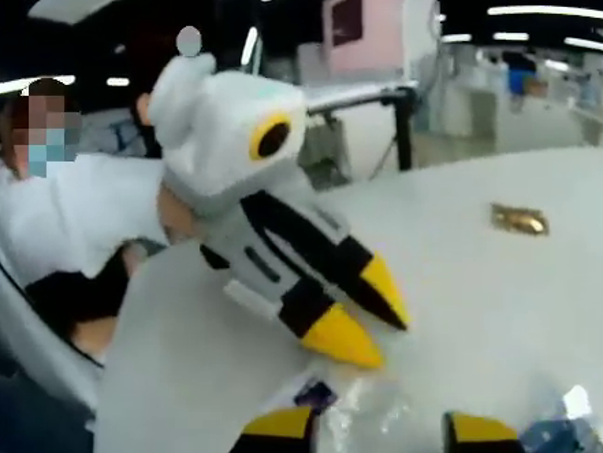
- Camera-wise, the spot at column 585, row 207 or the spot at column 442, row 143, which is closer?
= spot at column 585, row 207
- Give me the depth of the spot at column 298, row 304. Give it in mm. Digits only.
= 148
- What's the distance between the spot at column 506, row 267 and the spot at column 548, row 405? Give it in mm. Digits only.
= 127
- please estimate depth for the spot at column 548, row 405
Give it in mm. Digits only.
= 89
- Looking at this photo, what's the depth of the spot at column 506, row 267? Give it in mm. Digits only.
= 192
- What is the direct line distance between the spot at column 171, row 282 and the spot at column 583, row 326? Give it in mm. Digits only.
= 380
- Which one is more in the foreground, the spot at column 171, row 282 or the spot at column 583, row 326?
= spot at column 583, row 326
